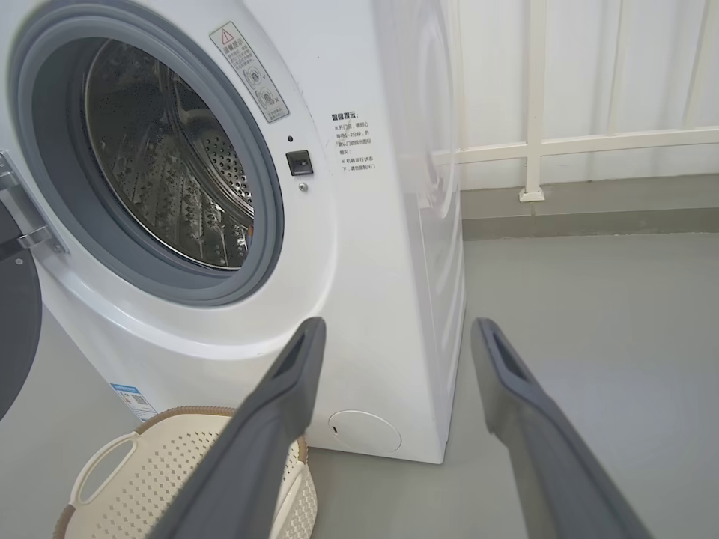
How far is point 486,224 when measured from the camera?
3.285 ft

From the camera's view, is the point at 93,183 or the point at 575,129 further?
the point at 575,129

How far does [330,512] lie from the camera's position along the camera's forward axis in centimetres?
50.0

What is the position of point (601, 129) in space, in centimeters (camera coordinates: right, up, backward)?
(62.1, 36.0, -89.1)

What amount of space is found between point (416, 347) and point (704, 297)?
2.203ft

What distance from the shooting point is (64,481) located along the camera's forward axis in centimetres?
64.9

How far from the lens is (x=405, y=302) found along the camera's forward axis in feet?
1.166

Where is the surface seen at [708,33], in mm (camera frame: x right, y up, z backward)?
(768, 523, -714)

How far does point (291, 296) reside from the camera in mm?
423

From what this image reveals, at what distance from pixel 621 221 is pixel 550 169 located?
24.4 cm

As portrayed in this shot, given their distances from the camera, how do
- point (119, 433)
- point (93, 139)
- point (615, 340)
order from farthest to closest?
1. point (119, 433)
2. point (615, 340)
3. point (93, 139)

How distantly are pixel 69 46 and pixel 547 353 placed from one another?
77.2 cm

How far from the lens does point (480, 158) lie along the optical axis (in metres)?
0.989

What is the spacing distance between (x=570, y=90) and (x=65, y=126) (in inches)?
39.71

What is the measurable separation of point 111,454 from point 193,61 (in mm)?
723

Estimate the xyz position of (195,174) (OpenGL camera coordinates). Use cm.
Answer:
(-28.9, 16.8, -66.9)

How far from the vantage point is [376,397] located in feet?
1.476

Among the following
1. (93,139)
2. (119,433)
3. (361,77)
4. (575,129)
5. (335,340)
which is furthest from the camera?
(575,129)

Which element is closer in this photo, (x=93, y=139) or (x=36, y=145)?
(x=36, y=145)

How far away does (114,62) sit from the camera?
0.462m

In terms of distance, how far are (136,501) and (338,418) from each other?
0.313m

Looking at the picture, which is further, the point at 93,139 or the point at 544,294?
the point at 544,294

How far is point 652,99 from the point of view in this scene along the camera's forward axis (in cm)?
82.3
